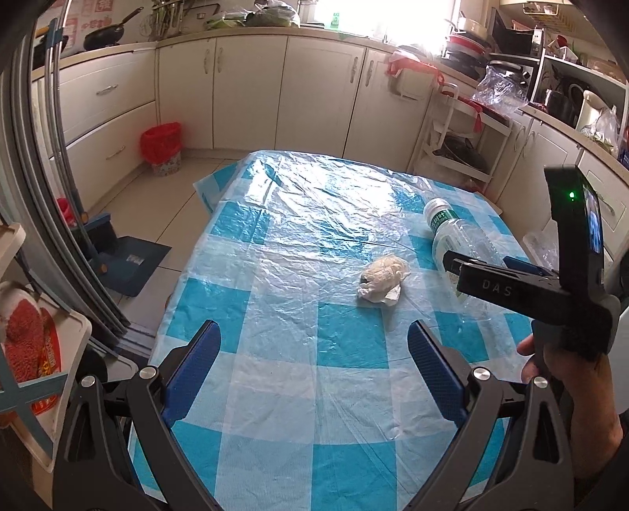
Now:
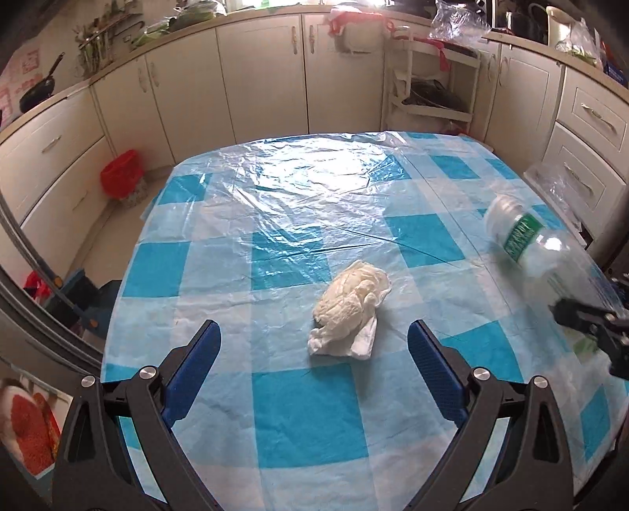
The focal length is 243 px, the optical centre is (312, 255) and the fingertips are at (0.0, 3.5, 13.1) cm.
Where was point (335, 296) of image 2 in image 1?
[379, 267]
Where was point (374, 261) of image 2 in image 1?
[399, 258]
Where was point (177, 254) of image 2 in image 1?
[261, 217]
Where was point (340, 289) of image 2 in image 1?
[382, 264]
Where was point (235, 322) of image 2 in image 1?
[309, 269]
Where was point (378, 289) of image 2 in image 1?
[403, 271]
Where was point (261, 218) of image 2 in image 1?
[326, 212]
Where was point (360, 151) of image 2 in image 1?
[397, 186]
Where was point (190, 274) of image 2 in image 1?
[272, 233]
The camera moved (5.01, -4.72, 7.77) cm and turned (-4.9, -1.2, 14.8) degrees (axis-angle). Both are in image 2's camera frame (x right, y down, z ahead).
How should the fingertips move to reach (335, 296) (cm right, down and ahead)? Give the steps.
Match in image 1: (379, 267)
Lens distortion: small
Without the rotation = (379, 267) rotated by (4.9, 1.2, -14.8) degrees = (383, 228)
Shift in y = 228 - 296 = -68 px
Pixels from centre = 228 - 255 = -27 px
Depth = (focal length · move down - pixels from centre · move ahead) / shift = (243 · (-4.72) - (-27) · 7.77) / (-68) = (-1146.96 - (-209.79)) / (-68) = -937.17 / (-68) = 13.8 cm
Right of the camera = (x - centre x) · depth / focal length = (335 - 312) · 13.8 / 243 = 1.3 cm
Down from the camera = (y - centre y) · depth / focal length = (296 - 255) · 13.8 / 243 = 2.3 cm
From the fingertips = (right, down, depth) - fingertips = (1.3, 2.3, 13.8) - (0.0, 3.5, 13.1) = (1.3, -1.2, 0.7) cm
Would the fingertips close on that exact spot? maybe
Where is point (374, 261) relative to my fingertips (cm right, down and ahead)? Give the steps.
Match in image 1: (399, 258)
Lens distortion: small
Without the rotation = (399, 258) rotated by (4.9, 1.2, -14.8) degrees = (400, 214)
Shift in y = 214 - 261 = -47 px
Pixels from centre = 214 - 255 = -41 px
Depth = (focal length · move down - pixels from centre · move ahead) / shift = (243 · (-4.72) - (-41) · 7.77) / (-47) = (-1146.96 - (-318.57)) / (-47) = -828.39 / (-47) = 17.6 cm
Right of the camera = (x - centre x) · depth / focal length = (374 - 312) · 17.6 / 243 = 4.5 cm
Down from the camera = (y - centre y) · depth / focal length = (261 - 255) · 17.6 / 243 = 0.4 cm
From the fingertips = (right, down, depth) - fingertips = (4.5, 0.4, 17.6) - (0.0, 3.5, 13.1) = (4.5, -3.1, 4.5) cm
Would the fingertips close on that exact spot? no
